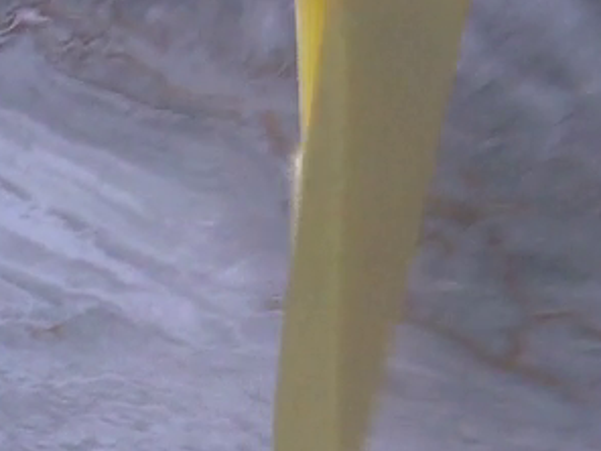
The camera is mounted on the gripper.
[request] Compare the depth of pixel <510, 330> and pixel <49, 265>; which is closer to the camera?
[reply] pixel <510, 330>
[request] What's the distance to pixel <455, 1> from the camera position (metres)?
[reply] 0.202 m
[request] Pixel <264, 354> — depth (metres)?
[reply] 0.211 m
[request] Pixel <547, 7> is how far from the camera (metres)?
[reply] 0.195 m
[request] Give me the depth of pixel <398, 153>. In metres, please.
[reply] 0.204 m
